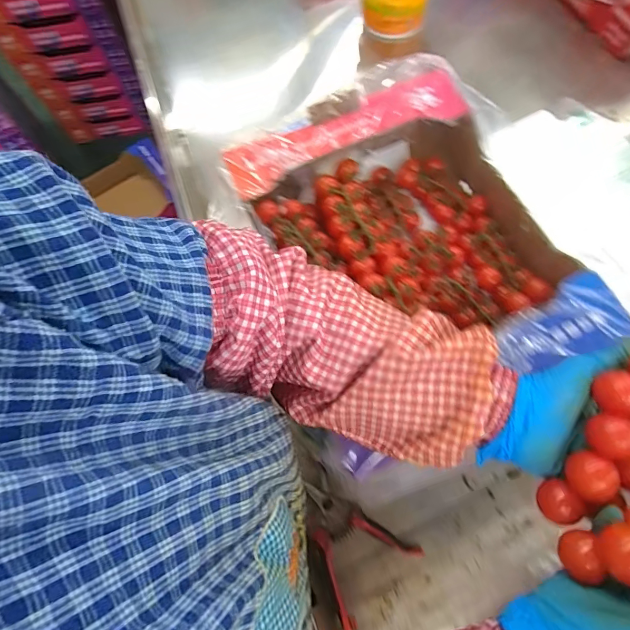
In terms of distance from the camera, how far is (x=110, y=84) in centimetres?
162.1

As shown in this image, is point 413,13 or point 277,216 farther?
point 413,13

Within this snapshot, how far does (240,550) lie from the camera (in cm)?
21.1

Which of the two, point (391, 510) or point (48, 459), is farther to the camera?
point (391, 510)

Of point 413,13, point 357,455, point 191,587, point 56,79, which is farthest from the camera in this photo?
point 56,79

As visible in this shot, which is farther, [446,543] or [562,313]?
[446,543]

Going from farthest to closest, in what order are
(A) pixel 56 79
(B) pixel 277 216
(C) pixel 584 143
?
(A) pixel 56 79 > (C) pixel 584 143 > (B) pixel 277 216

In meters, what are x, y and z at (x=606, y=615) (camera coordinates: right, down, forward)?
(0.158, 0.162, 0.210)

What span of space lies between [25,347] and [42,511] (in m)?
0.053

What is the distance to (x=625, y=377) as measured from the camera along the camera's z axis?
0.247 meters

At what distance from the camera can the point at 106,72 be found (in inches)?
61.85

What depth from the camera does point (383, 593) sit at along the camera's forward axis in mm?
488

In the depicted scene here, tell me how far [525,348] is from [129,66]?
1803mm

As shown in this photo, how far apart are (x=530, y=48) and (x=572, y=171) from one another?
531 millimetres

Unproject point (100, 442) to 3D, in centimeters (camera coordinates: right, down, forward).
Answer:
(-8.4, 5.0, 16.4)

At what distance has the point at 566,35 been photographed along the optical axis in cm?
86.5

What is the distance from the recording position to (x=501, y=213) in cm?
46.6

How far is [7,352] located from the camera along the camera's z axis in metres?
0.128

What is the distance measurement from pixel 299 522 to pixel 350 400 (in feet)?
0.421

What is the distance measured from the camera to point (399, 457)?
0.924ft

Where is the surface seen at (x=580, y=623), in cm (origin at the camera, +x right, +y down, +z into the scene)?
(14.3, 16.5, 21.0)

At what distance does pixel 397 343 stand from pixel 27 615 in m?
0.205

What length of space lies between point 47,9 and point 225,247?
1.655m
